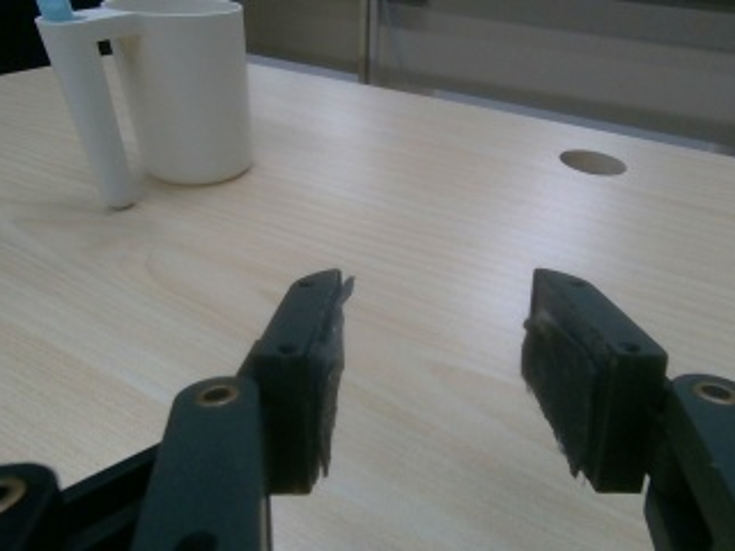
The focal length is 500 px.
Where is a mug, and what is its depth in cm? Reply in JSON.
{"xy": [178, 37], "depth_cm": 25.5}
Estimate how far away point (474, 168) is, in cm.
35.2
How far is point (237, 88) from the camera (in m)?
0.29
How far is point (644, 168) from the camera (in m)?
0.37
